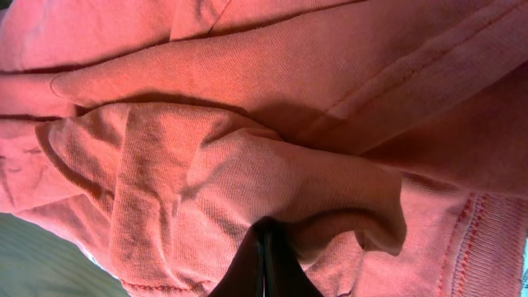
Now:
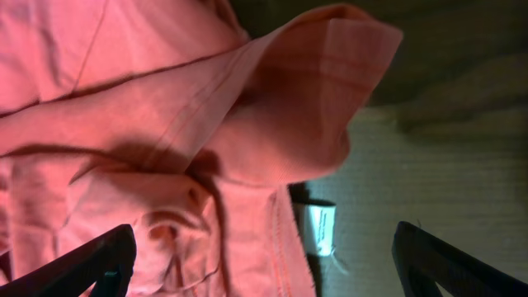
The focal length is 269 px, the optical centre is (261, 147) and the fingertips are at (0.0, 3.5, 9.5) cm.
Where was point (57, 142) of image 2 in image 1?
[183, 91]
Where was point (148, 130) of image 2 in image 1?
[324, 87]
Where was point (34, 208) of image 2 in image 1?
[146, 168]
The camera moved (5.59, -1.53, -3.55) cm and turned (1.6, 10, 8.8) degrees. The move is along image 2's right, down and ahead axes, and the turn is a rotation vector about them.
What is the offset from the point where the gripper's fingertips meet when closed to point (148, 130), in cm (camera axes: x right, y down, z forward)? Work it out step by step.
Same point in image 1: (324, 87)
Lens distortion: small
Corrected for the turn = (324, 87) rotated by (-1.6, -10, -8.8) degrees = (267, 91)
Disparity in x = 267 - 148 = 119 px
Pixels from centre = 267 - 261 = 6 px
Depth = (focal length * move right - pixels from centre * move ahead) / disparity = (269 * 5.59 - 6 * (-3.55)) / 119 = (1503.71 - (-21.3)) / 119 = 1525.01 / 119 = 12.8 cm
Right of the camera = (x - centre x) * depth / focal length = (148 - 261) * 12.8 / 269 = -5.4 cm
Down from the camera = (y - centre y) * depth / focal length = (130 - 147) * 12.8 / 269 = -0.8 cm
From the fingertips = (right, down, depth) - fingertips = (-5.4, -0.8, 12.8) - (0.0, 3.5, 9.5) = (-5.4, -4.3, 3.3) cm
Between the fingers? no
